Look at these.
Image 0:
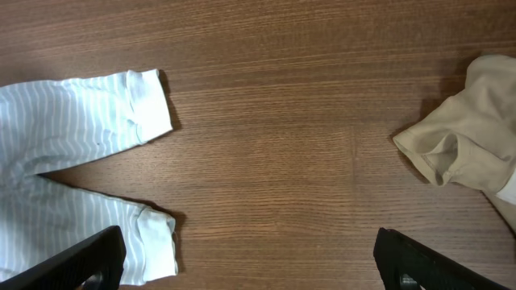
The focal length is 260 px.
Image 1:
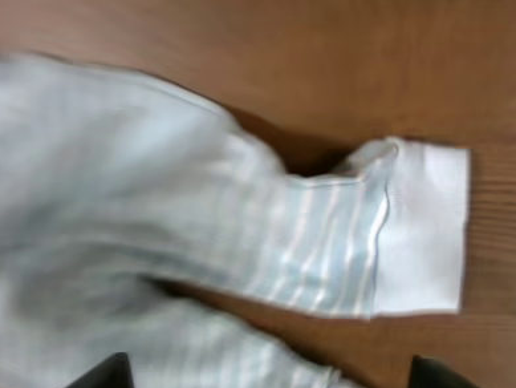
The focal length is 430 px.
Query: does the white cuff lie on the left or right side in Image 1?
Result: Right.
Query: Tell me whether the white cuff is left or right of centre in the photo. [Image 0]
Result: Left.
